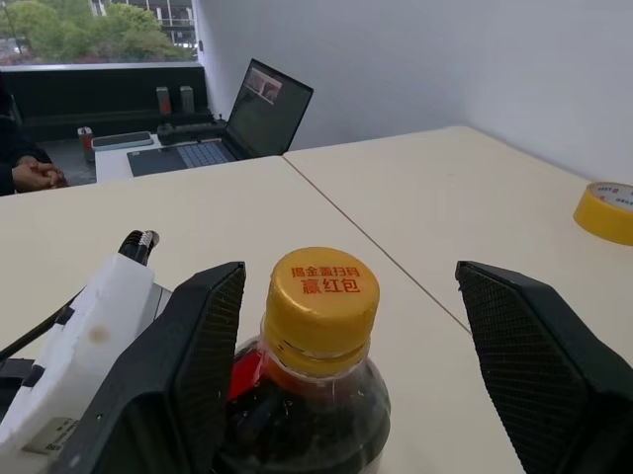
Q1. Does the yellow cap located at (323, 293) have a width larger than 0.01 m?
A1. Yes

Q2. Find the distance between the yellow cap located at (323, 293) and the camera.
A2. 0.091 m

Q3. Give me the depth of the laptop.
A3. 0.895 m

